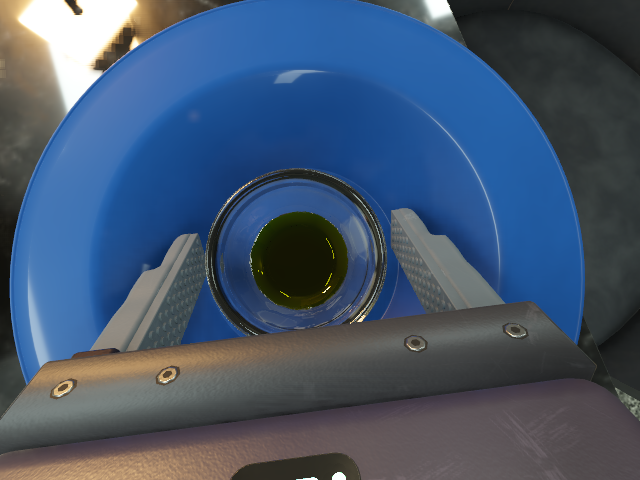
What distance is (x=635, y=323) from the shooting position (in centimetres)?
46.7

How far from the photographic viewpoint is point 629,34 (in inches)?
19.30

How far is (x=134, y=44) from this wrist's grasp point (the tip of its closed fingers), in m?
0.151

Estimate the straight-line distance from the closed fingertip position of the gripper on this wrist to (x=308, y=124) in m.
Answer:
0.056

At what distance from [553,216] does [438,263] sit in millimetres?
64

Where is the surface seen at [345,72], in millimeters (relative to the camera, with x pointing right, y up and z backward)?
(11, 74, -151)

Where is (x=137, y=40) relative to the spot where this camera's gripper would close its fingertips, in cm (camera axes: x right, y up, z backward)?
(-9.4, 11.4, -3.4)

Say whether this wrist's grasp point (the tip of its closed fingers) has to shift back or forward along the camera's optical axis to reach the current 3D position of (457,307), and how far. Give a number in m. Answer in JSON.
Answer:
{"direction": "back", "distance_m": 0.066}

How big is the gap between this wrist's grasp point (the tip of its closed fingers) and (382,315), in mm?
58

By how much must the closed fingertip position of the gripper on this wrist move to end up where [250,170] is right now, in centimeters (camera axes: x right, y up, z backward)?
(-2.5, 3.6, -1.3)

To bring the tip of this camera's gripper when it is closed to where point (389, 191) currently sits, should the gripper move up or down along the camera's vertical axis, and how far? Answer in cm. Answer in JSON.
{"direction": "up", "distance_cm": 2.4}

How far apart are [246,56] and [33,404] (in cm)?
14.2

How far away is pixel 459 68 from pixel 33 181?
0.609ft

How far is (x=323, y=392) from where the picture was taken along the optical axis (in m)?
0.062

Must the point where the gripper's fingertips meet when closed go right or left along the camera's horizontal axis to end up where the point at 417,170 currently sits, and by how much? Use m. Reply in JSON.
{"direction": "right", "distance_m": 0.056}

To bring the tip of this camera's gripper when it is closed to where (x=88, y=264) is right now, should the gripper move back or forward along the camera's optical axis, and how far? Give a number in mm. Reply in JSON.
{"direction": "back", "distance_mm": 24}

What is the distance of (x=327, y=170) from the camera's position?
182 millimetres

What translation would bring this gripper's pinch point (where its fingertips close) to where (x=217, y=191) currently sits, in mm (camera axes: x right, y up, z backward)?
(-41, 24, -10)

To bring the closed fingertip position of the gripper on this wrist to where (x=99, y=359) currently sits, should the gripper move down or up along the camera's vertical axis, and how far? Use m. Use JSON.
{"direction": "down", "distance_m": 0.026}

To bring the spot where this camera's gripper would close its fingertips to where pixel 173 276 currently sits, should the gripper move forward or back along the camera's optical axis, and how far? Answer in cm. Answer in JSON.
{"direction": "back", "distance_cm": 3.7}
